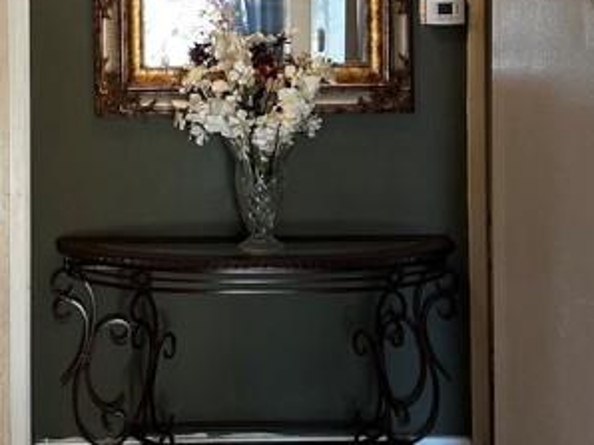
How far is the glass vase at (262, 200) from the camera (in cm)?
401.2
